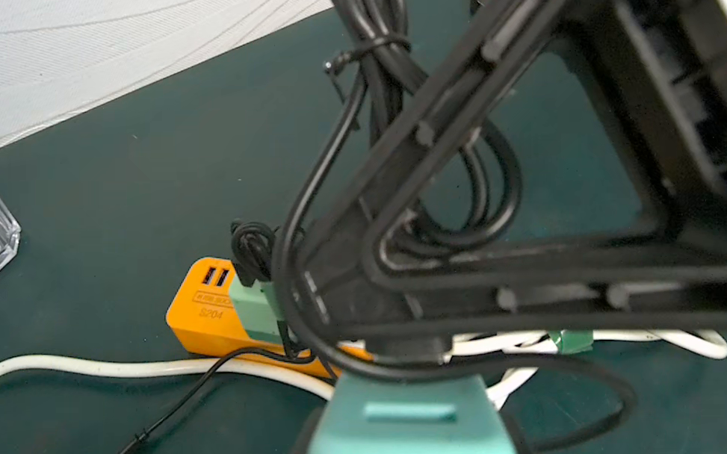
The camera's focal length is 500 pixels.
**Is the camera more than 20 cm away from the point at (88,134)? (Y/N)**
Y.

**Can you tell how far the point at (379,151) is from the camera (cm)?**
About 8.3 cm from the camera.

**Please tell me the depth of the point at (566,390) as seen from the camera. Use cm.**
It's about 29.9 cm away.

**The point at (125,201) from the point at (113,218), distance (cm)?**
About 1.6 cm, straight-line.

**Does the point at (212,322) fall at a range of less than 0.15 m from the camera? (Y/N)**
N.

